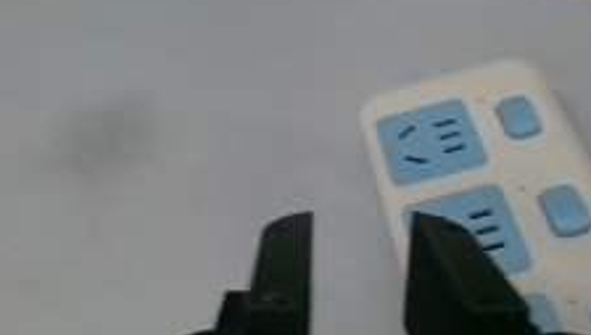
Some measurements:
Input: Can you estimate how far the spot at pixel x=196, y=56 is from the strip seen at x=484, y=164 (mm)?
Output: They're about 178 millimetres apart.
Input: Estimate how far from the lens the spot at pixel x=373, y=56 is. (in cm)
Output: 28.2 centimetres.
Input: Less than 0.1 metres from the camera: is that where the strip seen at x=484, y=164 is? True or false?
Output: False.
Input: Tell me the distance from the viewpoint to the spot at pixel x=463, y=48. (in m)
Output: The spot at pixel x=463, y=48 sits about 0.271 metres away.
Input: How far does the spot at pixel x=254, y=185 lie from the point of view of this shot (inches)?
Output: 9.9 inches.
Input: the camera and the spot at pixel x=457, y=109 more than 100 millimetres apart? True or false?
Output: True.
